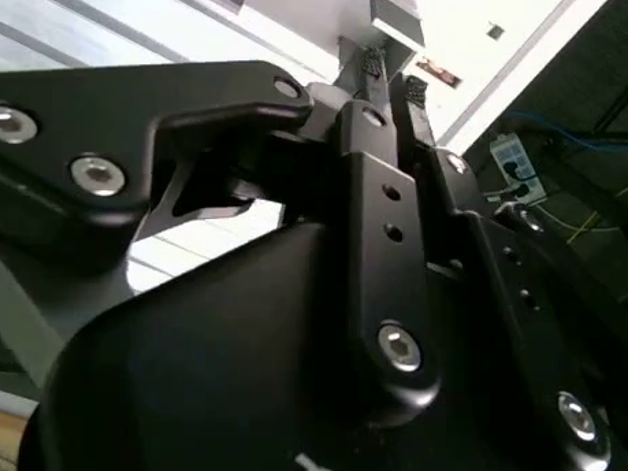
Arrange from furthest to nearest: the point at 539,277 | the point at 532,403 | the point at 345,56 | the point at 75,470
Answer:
1. the point at 345,56
2. the point at 539,277
3. the point at 532,403
4. the point at 75,470

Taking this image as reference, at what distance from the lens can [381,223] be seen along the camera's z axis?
0.090 metres

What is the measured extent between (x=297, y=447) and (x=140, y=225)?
0.119 ft

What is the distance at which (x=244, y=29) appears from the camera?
33.1 cm

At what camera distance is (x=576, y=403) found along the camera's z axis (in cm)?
7.9

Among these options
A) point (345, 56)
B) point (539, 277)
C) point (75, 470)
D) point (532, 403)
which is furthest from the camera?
point (345, 56)

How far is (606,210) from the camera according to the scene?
4.603ft

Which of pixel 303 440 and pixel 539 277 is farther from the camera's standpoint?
pixel 539 277

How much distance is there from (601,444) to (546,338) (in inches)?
0.69

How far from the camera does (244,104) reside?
10.4 centimetres

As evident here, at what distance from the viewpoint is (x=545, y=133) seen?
4.155 feet

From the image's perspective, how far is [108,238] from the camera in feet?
0.240

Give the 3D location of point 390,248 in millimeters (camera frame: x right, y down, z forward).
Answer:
(12, 2, 87)

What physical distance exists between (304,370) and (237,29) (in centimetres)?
30.1

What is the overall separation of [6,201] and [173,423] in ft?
0.120

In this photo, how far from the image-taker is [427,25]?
0.323 m

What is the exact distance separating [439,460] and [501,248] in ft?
0.150

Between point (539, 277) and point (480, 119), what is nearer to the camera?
point (539, 277)

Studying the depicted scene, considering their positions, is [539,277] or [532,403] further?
[539,277]

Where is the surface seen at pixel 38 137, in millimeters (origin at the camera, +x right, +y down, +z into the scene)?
(-37, -13, 74)

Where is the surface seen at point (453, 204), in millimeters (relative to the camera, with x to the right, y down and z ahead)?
(30, -7, 114)

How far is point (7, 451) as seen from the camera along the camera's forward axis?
101.1 cm

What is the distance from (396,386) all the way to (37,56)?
0.366 m
